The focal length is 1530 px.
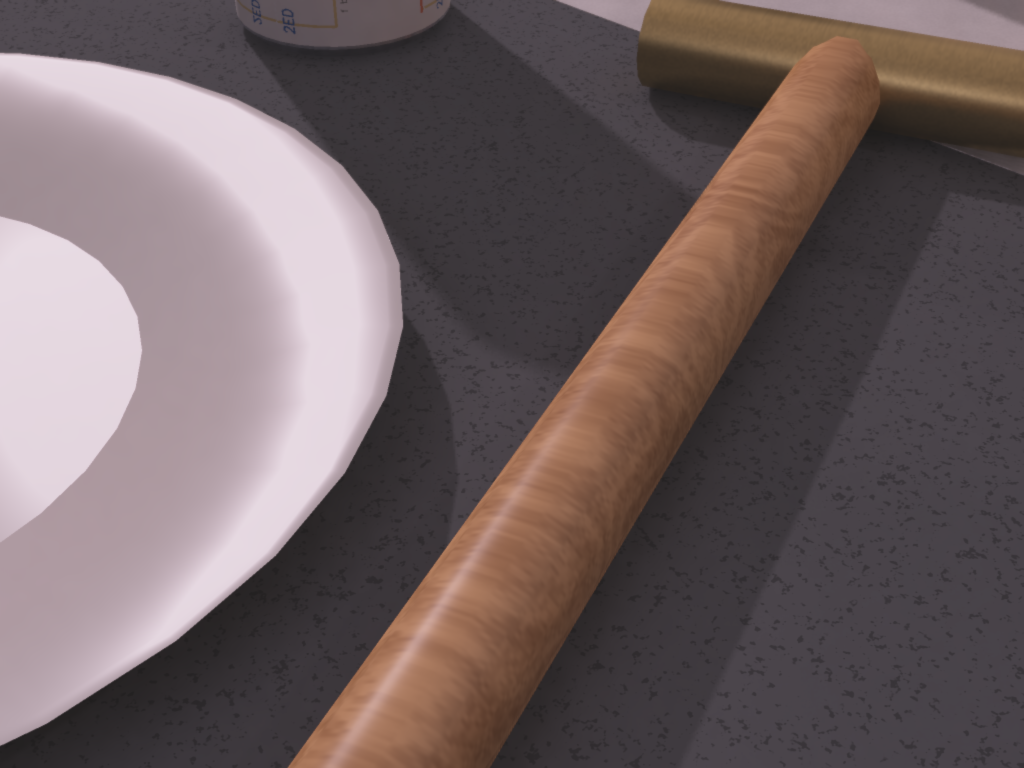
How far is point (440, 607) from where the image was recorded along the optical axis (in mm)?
237

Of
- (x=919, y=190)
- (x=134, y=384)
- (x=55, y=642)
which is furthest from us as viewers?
(x=919, y=190)

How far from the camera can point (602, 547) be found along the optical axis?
260 millimetres

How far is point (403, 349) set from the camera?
0.336 metres

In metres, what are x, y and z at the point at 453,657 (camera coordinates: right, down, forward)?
(-0.009, 0.041, 0.229)

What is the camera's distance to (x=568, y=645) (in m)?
0.265

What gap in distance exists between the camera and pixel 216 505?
0.897ft

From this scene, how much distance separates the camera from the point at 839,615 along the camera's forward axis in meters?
0.270

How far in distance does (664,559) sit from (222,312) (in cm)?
11.4

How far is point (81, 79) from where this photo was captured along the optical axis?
15.96 inches

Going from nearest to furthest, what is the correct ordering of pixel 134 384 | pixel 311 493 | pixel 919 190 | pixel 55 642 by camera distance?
1. pixel 55 642
2. pixel 311 493
3. pixel 134 384
4. pixel 919 190

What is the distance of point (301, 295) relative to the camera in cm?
32.8

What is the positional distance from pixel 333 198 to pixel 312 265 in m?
0.024

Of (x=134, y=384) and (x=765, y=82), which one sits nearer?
(x=134, y=384)

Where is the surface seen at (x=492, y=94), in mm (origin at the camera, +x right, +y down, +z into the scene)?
(-6, -82, 434)

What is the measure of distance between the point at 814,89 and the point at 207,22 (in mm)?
200

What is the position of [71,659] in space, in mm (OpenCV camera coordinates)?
(-69, 43, 241)

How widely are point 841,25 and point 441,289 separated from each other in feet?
0.445

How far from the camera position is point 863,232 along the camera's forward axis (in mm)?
372

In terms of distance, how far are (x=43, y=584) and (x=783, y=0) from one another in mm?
316

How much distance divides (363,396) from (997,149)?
0.195 m

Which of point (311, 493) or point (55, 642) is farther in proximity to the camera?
point (311, 493)
